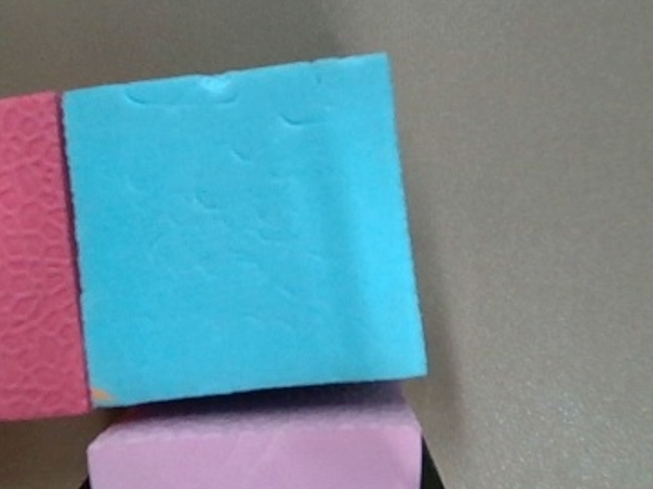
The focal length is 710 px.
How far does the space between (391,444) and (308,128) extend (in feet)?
0.19

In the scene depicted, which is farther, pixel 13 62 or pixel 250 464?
pixel 13 62

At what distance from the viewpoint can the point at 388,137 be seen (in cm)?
12.4

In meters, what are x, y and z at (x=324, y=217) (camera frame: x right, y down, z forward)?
(0.000, -0.005, 0.124)

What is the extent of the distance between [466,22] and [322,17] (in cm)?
3.8

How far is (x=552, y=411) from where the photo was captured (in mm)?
180

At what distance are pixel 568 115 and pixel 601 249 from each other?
0.117 ft

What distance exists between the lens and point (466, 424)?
182 millimetres

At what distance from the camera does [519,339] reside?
7.14 inches

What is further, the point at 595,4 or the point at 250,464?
the point at 595,4

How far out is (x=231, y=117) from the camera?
12.5 cm

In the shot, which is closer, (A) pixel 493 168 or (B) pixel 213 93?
(B) pixel 213 93

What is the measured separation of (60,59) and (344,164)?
0.353ft

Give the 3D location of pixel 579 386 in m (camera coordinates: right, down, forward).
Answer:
(0.064, 0.036, 0.180)

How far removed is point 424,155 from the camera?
0.18 meters

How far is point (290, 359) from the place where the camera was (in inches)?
4.91

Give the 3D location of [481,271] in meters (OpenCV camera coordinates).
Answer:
(0.040, 0.007, 0.182)

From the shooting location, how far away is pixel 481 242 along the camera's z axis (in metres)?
0.18

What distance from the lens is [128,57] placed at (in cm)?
18.9
